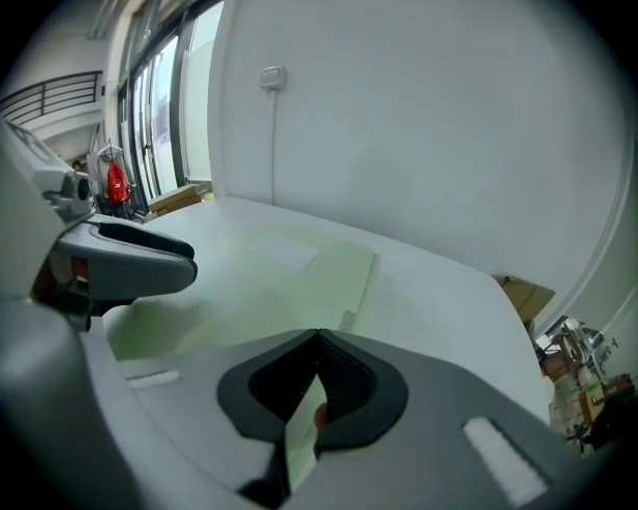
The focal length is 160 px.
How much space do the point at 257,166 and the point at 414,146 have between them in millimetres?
593

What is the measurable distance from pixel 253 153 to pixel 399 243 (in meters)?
0.663

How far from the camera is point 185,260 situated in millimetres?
95

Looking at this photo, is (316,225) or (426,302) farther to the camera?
(316,225)

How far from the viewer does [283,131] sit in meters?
0.481

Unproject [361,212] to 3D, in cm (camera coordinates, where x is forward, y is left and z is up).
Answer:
(55.0, -15.6, 15.6)

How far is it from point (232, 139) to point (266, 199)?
0.325 meters

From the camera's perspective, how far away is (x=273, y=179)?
0.597 m

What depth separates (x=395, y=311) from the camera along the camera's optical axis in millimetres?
246

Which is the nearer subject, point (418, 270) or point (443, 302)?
point (443, 302)

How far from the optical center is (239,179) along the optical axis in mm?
647

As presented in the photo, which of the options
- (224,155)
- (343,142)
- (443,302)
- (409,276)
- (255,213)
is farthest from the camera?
(224,155)

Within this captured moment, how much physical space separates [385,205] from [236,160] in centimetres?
66.8

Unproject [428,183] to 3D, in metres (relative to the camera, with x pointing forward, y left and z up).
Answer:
(0.420, -0.357, 0.232)

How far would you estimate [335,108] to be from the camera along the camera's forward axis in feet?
1.282

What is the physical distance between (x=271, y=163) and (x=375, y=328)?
25.80 inches

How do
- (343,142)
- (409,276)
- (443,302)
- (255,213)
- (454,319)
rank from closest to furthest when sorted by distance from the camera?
1. (454,319)
2. (443,302)
3. (409,276)
4. (343,142)
5. (255,213)

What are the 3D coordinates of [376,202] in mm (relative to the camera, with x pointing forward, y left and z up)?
(512, -203, 185)

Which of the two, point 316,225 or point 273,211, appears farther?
point 273,211

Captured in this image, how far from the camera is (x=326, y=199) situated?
0.569 m

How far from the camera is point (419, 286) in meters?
0.302

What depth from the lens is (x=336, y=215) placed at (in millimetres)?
586

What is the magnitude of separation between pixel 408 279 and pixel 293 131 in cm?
60.1
